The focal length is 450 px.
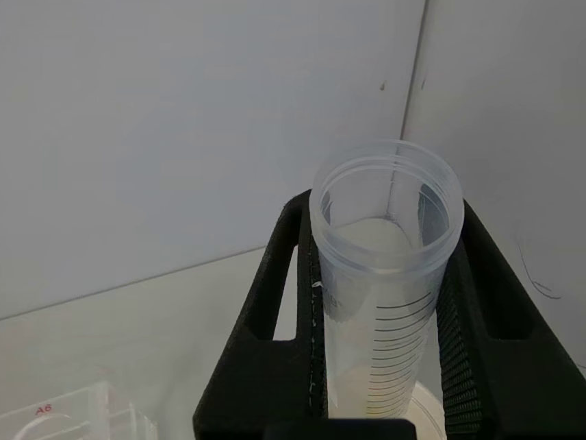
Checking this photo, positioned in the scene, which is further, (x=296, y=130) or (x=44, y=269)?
(x=44, y=269)

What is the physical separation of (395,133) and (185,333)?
0.617 feet

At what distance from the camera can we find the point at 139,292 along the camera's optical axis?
12.45 inches

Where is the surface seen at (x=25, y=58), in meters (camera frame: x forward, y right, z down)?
(0.191, -0.107, -0.065)

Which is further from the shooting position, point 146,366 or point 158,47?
point 146,366

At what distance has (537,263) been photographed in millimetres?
190

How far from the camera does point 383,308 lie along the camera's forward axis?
0.352 feet

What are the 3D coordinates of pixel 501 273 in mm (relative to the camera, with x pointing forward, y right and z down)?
(95, 47, 12)

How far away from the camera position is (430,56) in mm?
232

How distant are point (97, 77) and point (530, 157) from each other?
190mm

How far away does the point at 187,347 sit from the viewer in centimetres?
28.9

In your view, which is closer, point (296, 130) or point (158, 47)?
point (158, 47)

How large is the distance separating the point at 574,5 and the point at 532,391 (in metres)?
0.132

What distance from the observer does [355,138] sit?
0.281m

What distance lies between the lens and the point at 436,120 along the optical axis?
0.803 feet

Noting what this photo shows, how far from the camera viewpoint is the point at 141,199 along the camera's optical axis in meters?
0.267

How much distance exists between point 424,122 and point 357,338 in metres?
0.175
